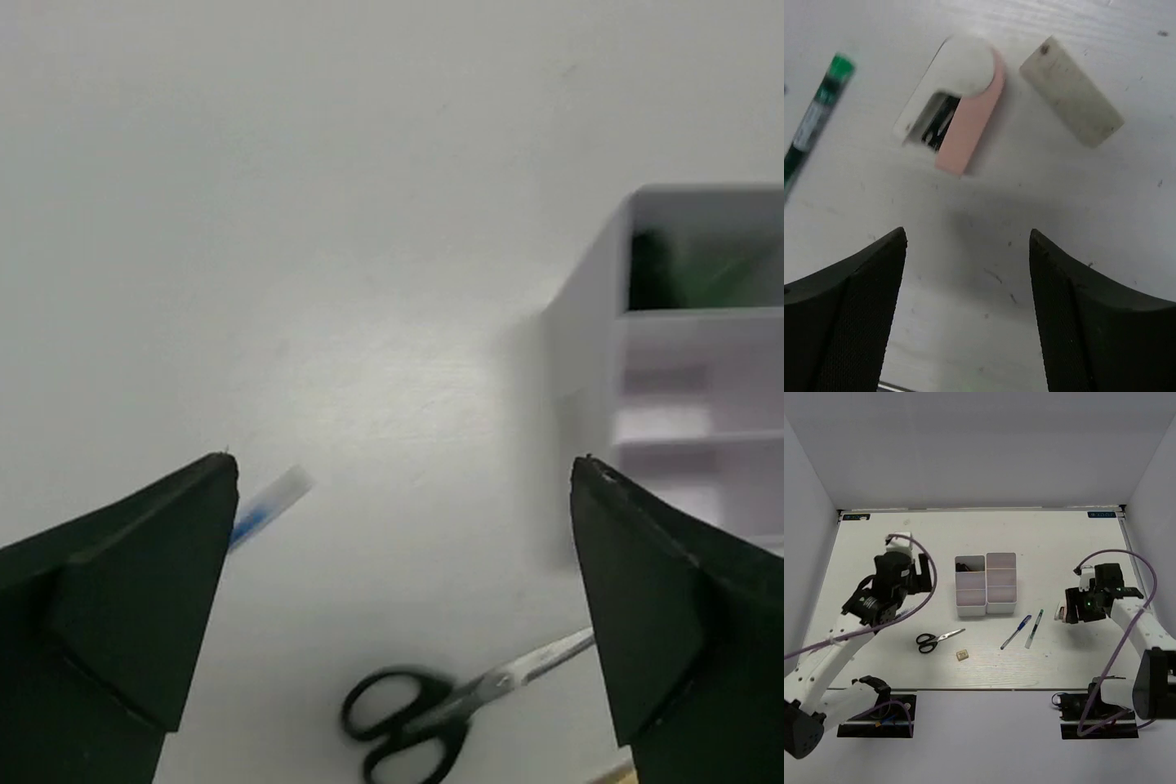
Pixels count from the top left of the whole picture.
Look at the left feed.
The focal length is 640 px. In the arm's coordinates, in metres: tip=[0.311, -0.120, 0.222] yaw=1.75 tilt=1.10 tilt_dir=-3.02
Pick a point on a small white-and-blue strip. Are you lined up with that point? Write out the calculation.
Small white-and-blue strip: pixel (270, 503)
Where the gripper would land if lowered vertically: (375, 510)
Offset right in the image ≈ -0.058 m
Offset up in the image ≈ 0.002 m
Image right, in the arm's axes = (cos(yaw), sin(yaw)) = (cos(1.75), sin(1.75)) = (-0.178, 0.984)
Image up, in the arm's axes = (-sin(yaw), cos(yaw)) = (-0.984, -0.178)
Move = offset right * image right + offset up * image up = -0.058 * (-0.178, 0.984) + 0.002 * (-0.984, -0.178) = (0.008, -0.057) m
New position = tip + move = (0.311, -0.120) + (0.008, -0.057) = (0.319, -0.177) m
Distance to move = sqrt(0.008^2 + (-0.057)^2) = 0.058 m
Lined up (within 0.02 m)? 0.058 >= 0.02, so no
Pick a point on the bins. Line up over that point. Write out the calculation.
Bins: pixel (719, 373)
Where the gripper would land if lowered vertically: (375, 510)
Offset right in the image ≈ 0.192 m
Offset up in the image ≈ 0.075 m
Image right, in the arm's axes = (cos(yaw), sin(yaw)) = (cos(1.75), sin(1.75)) = (-0.178, 0.984)
Image up, in the arm's axes = (-sin(yaw), cos(yaw)) = (-0.984, -0.178)
Move = offset right * image right + offset up * image up = 0.192 * (-0.178, 0.984) + 0.075 * (-0.984, -0.178) = (-0.108, 0.176) m
New position = tip + move = (0.311, -0.120) + (-0.108, 0.176) = (0.203, 0.056) m
Distance to move = sqrt((-0.108)^2 + 0.176^2) = 0.206 m
Lined up to begin with (within 0.02 m)? 0.206 >= 0.02, so no
